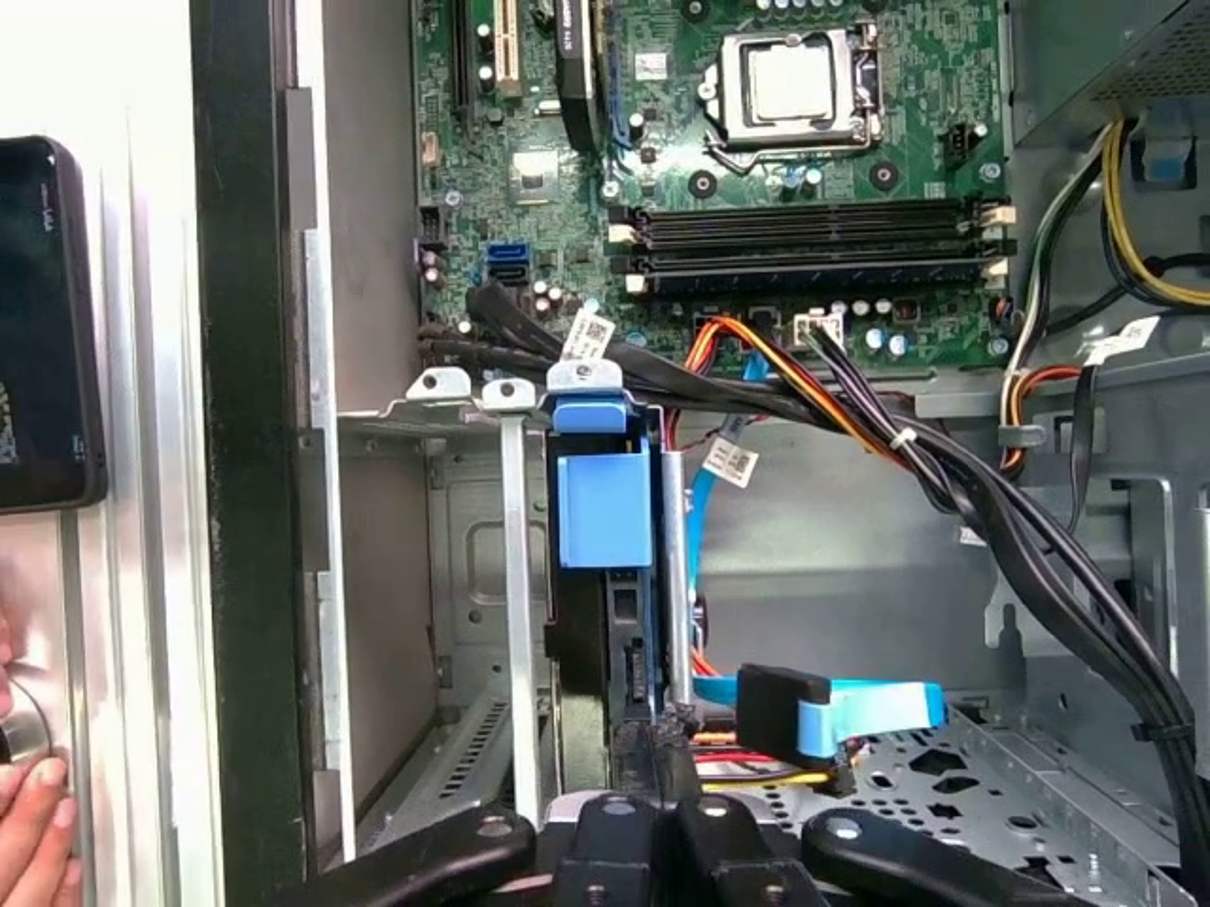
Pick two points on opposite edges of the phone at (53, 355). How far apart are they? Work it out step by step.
Actual size ≈ 16.4 cm
Endpoints: (53, 142), (53, 509)
Size in pixels = 509 - 142 = 367 px
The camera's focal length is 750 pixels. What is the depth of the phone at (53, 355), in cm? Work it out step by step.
Distance from the camera = focal length × actual size / size in pixels = 750 × 16.4 / 367 = 33.5 cm
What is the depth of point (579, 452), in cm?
17.5
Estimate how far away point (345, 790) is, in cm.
16.6
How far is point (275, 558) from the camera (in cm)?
16.0
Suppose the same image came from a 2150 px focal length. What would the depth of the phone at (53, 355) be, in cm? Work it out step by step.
Distance from the camera = focal length × actual size / size in pixels = 2150 × 16.4 / 367 = 96.1 cm
